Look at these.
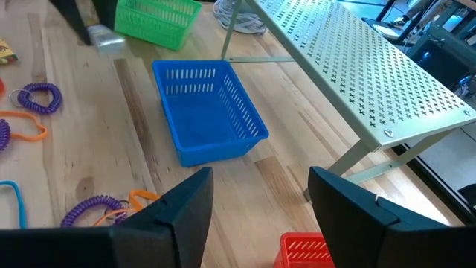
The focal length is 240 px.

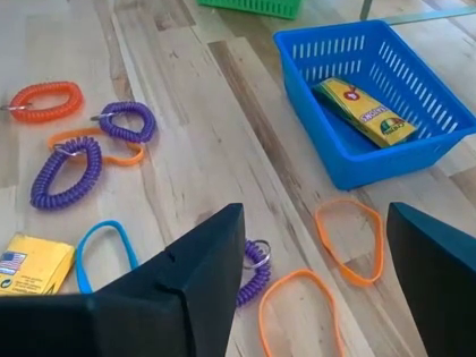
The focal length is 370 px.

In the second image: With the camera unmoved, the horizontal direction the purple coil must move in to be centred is right.
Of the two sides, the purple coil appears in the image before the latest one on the left.
